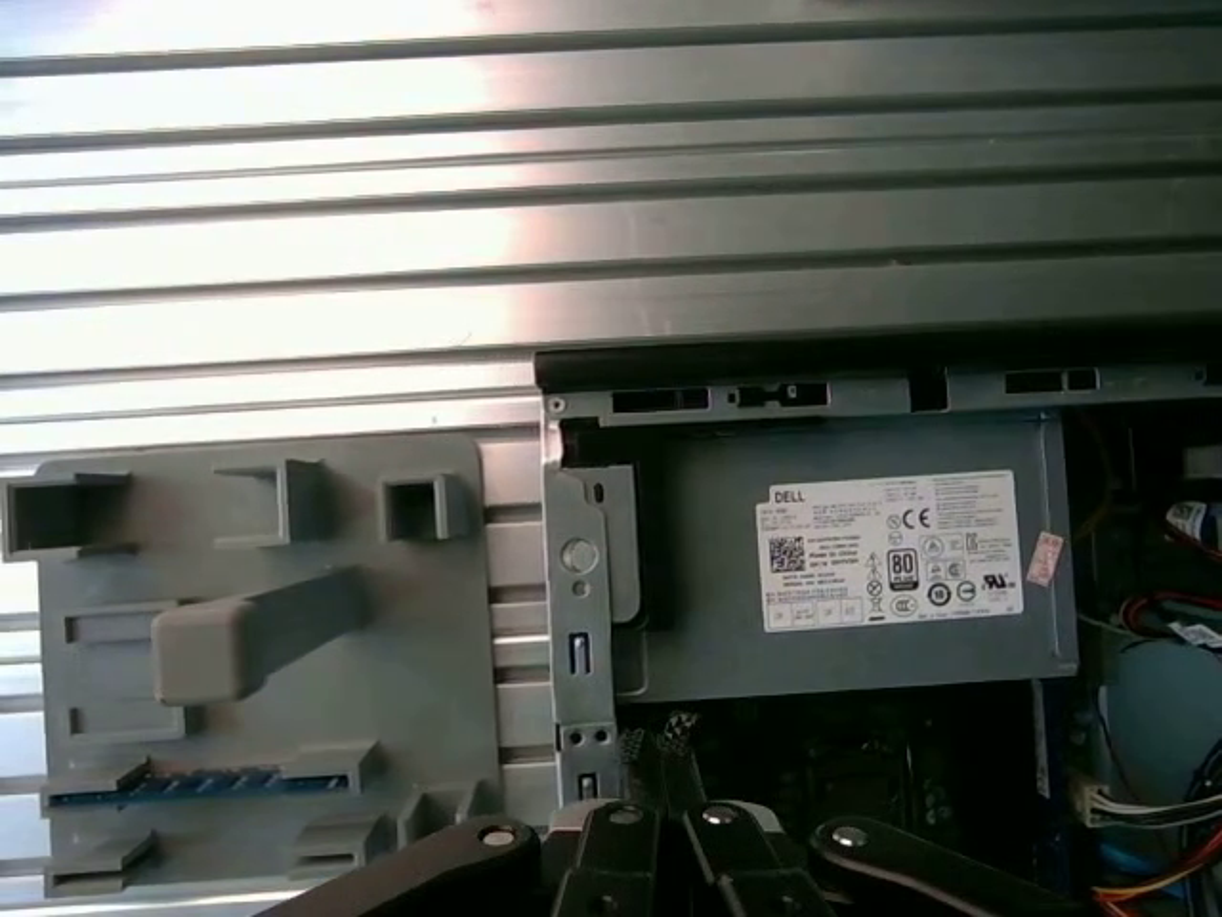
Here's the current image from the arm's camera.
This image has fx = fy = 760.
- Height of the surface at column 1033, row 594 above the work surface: 16 centimeters
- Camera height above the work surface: 38 centimeters
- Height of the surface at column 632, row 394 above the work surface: 17 centimeters
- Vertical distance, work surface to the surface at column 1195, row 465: 15 centimeters
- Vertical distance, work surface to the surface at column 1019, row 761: 3 centimeters
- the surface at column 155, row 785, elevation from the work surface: 2 centimeters
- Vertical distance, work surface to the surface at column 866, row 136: 0 centimeters
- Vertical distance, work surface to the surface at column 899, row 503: 16 centimeters
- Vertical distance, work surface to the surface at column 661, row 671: 16 centimeters
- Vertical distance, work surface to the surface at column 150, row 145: 0 centimeters
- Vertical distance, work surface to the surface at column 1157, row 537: 6 centimeters
